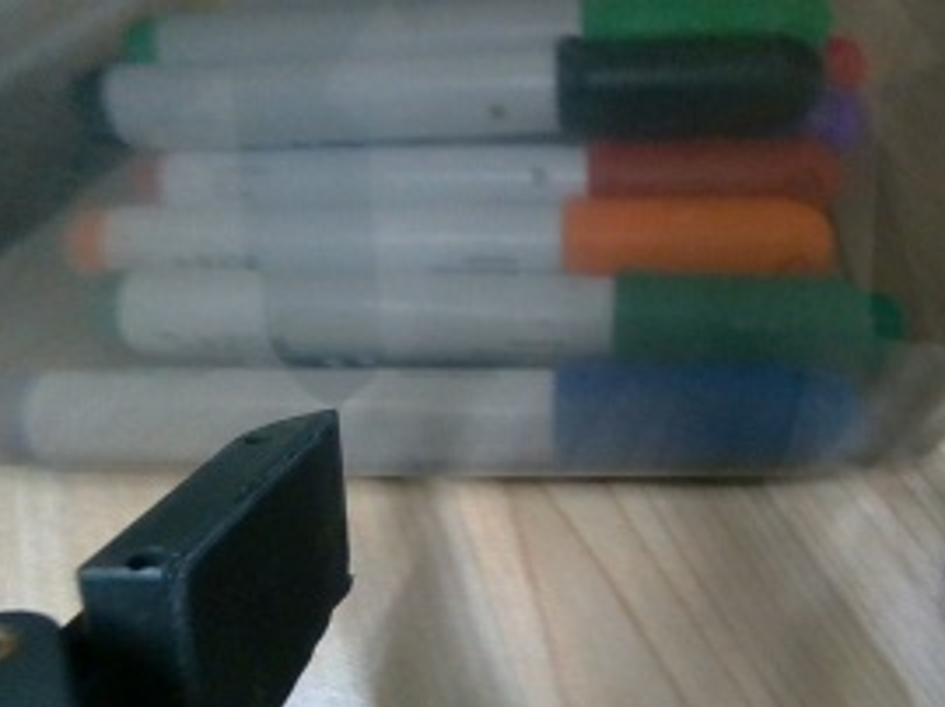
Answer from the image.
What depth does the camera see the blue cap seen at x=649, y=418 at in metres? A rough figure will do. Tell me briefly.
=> Maybe 0.12 m.
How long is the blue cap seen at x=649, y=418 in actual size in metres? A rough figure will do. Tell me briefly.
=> I'd guess 0.05 m.
